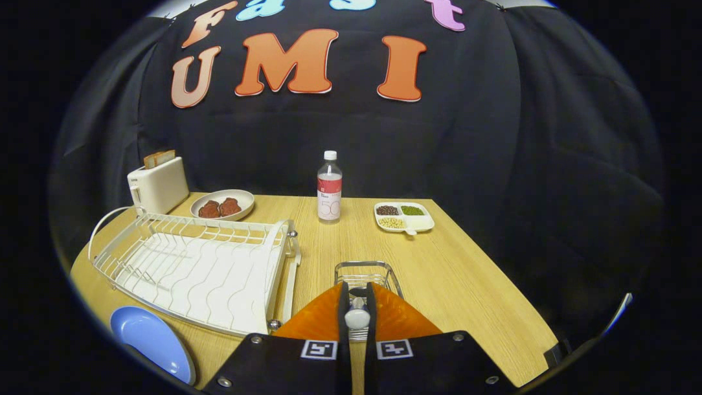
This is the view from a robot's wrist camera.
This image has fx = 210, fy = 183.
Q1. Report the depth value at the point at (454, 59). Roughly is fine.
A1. 21 inches

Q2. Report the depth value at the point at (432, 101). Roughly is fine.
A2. 24 inches

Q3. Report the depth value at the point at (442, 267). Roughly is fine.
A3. 14 inches

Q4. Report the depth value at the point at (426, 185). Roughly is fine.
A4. 30 inches

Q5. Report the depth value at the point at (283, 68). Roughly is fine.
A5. 22 inches

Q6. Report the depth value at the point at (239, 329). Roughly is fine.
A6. 8 inches

